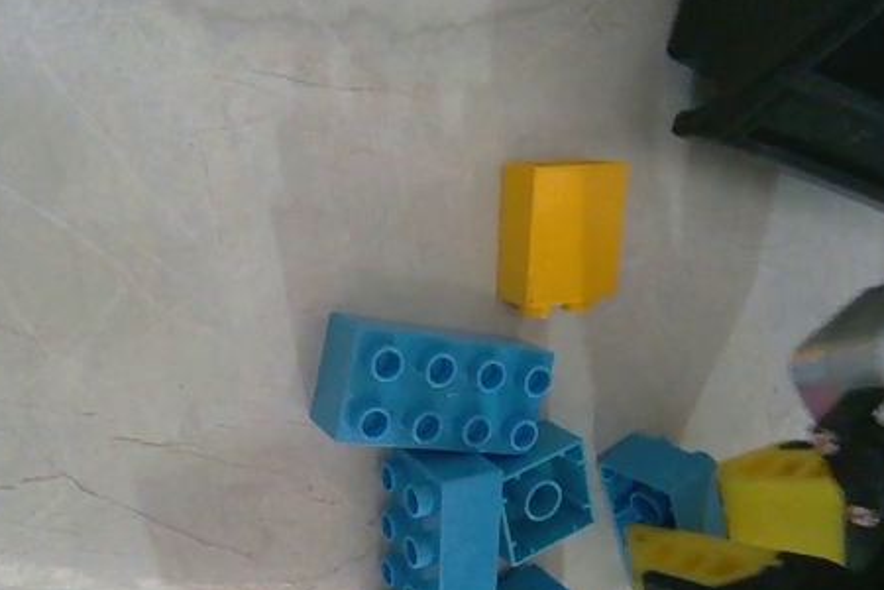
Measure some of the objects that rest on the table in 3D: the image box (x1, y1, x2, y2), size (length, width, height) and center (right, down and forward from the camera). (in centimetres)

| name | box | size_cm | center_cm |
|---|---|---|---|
| yellow toy block | [497, 161, 629, 319] | [4.1, 3.3, 1.6] | [3.2, -1.6, 23.2] |

